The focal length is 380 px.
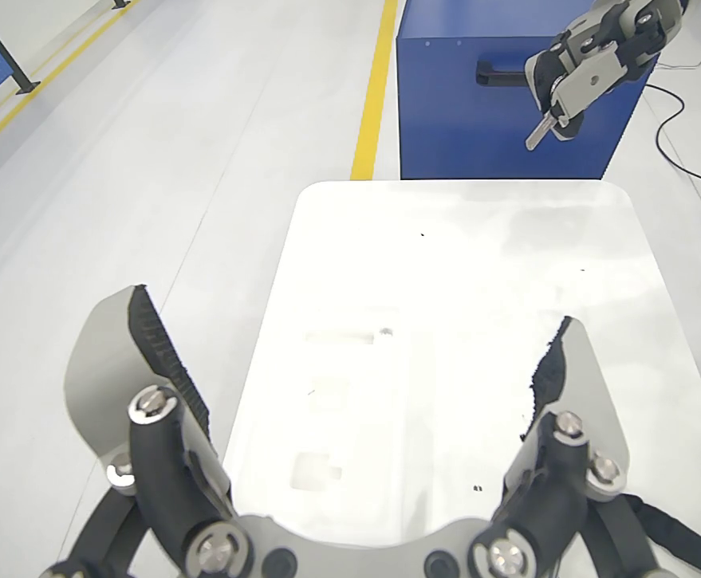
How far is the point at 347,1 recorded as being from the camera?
9.109ft

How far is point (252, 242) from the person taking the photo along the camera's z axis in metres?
1.524

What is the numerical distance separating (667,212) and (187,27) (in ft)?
11.030

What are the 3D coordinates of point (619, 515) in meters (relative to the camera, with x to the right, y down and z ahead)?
(0.057, 0.048, 0.074)

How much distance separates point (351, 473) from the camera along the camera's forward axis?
16.20 inches

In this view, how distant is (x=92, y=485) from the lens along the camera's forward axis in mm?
1054

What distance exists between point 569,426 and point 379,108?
6.857 feet

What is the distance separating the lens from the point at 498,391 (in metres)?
0.477

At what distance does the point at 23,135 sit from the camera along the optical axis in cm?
231.7

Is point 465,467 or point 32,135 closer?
point 465,467

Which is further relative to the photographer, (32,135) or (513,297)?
(32,135)

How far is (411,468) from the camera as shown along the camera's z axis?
1.437 ft

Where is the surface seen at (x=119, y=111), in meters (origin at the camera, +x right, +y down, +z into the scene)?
(-1.392, -1.070, 2.301)

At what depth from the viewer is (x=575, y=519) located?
2.65 inches

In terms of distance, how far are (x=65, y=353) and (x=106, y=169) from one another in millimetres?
1079

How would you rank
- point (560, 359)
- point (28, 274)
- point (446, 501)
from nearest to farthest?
point (560, 359) → point (446, 501) → point (28, 274)

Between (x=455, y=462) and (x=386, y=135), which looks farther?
(x=386, y=135)

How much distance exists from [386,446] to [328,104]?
1.980 metres

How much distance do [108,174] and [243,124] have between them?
28.64 inches

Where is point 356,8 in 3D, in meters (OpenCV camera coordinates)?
(0.044, -1.995, 2.695)

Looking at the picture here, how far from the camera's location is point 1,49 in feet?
8.101

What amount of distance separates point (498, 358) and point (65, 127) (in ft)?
9.282

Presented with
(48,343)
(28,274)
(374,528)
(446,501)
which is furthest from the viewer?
(28,274)
